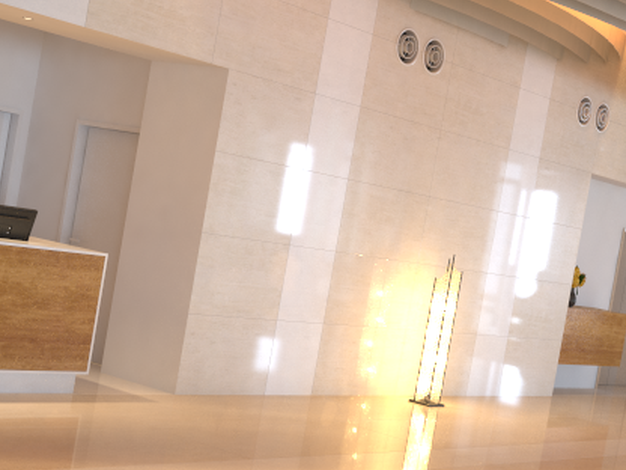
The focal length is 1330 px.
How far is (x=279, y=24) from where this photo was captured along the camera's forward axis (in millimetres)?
11079

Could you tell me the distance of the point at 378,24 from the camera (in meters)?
12.0

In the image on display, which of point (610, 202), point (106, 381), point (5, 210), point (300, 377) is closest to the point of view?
point (5, 210)

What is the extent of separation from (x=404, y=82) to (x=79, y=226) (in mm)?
3168

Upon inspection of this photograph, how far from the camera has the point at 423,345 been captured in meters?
12.6

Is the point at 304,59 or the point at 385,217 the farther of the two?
the point at 385,217

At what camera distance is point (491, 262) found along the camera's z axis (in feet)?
45.3

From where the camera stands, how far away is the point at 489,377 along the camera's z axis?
14077 millimetres

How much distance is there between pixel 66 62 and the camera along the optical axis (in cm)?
1237

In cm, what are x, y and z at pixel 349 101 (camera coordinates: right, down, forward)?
(33, -116, 1183)

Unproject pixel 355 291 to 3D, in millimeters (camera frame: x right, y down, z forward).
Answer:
(394, 516, 12249)

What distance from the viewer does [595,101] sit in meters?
14.9

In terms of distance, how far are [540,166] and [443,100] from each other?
6.37ft

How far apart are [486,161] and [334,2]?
2788 millimetres

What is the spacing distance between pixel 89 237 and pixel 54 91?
54.4 inches

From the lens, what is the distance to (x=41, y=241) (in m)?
10.6

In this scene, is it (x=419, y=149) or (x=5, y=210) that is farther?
(x=419, y=149)

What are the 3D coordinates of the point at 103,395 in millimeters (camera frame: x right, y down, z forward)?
(-1540, 1198, 10221)

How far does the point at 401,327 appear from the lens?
1282 cm

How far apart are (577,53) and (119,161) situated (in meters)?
5.10

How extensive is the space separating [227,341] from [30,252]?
2091mm

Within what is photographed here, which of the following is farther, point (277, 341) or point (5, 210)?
point (277, 341)

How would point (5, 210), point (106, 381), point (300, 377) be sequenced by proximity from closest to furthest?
1. point (5, 210)
2. point (106, 381)
3. point (300, 377)
